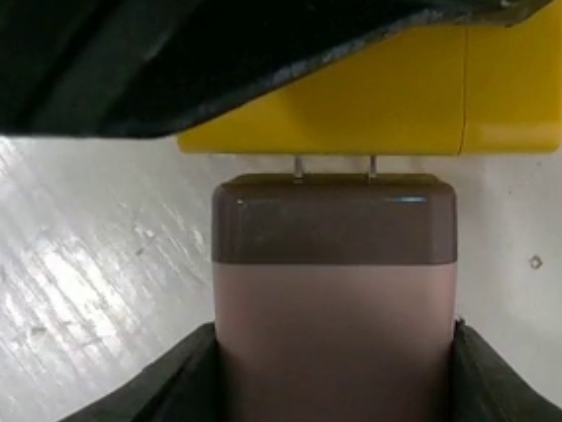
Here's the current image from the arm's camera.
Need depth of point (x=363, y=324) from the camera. 12.7 cm
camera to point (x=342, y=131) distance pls 11.6 cm
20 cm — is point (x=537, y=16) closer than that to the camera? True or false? true
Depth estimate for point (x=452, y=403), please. 12.6 cm
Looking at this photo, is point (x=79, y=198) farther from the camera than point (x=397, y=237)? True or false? true
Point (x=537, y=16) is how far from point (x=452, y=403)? 6.3 cm
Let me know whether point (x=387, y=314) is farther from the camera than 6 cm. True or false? true
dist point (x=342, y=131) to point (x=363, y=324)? 3.3 cm
